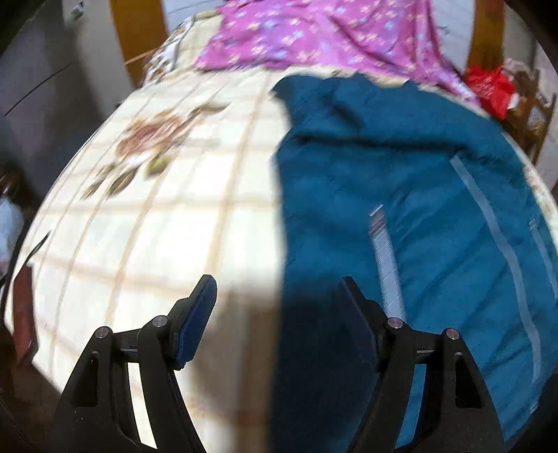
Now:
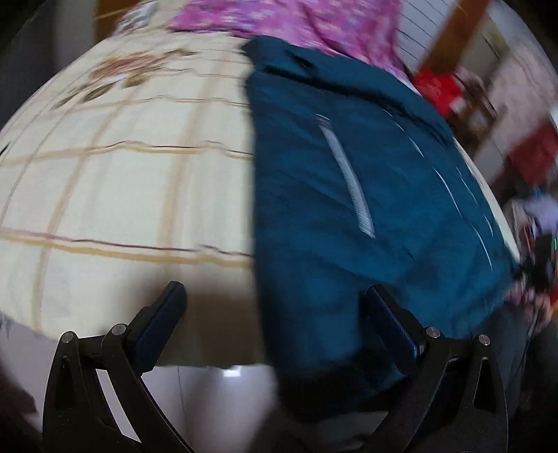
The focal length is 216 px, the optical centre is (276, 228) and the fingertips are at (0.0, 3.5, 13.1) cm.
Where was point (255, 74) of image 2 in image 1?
[287, 148]
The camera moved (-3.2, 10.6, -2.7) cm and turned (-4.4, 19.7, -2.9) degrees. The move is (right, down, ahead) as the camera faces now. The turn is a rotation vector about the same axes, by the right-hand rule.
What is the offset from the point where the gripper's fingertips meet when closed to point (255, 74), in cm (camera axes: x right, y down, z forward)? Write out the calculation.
Same point in image 1: (287, 148)
Lens distortion: too large to triangulate
Depth ≈ 23.4 cm
Right of the camera ≈ -2.8 cm
Down from the camera ≈ -20.7 cm
From the fingertips = (right, down, depth) − fingertips = (-2.8, -20.7, 23.4) − (0.0, 3.5, 13.1) = (-2.8, -24.2, 10.3) cm
Would the fingertips close on that exact spot? no
